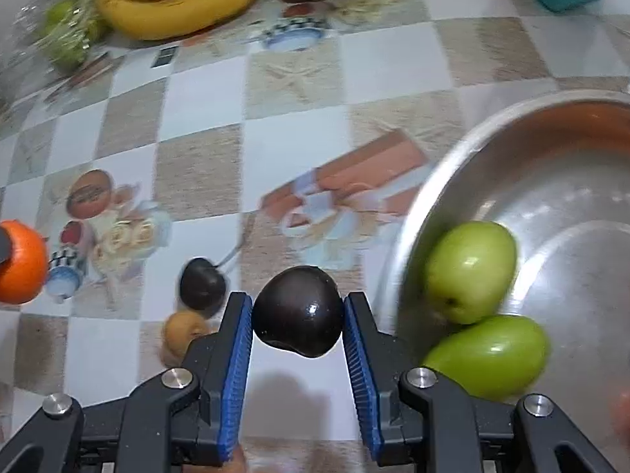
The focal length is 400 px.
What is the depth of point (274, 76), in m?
0.260
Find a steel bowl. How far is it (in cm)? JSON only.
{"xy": [585, 140], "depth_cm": 16.6}
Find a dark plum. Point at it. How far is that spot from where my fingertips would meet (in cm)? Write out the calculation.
Where the fingertips would meet: pixel (295, 312), depth ≈ 12.9 cm
Dark plum: pixel (298, 318), depth ≈ 11.6 cm
Forward = object depth - fingertip depth = 11.6 - 12.9 = -1.3 cm
Right of the fingertips ≈ 0.1 cm
Down from the fingertips ≈ -0.2 cm
Straight-line distance = sqrt(forward^2 + right^2 + down^2) = sqrt((-1.3)^2 + 0.1^2 + (-0.2)^2) = 1.3 cm
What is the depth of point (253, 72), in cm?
26.6
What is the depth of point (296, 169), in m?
0.226
